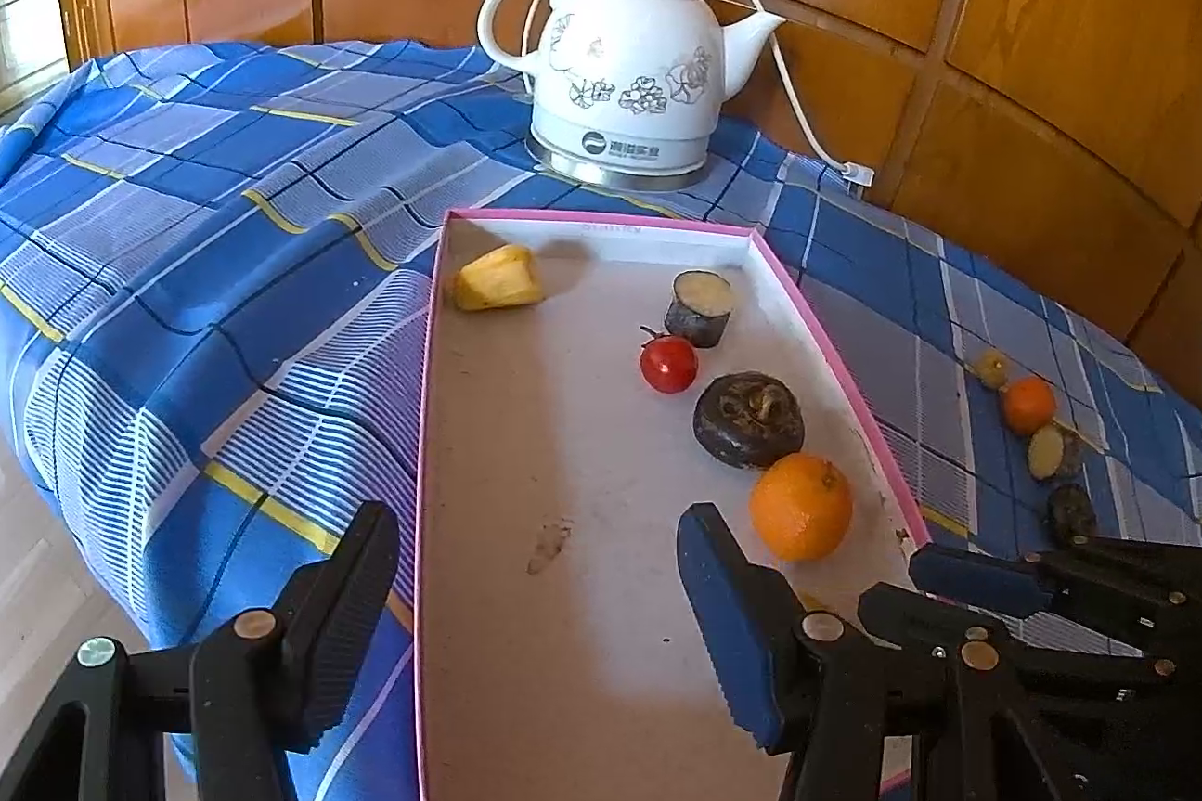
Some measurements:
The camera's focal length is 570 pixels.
Query: Please report the distance between the lens and the dark lumpy fruit at pixel (749, 419). I need it in cm. No need to be exact. Number only.
Result: 22
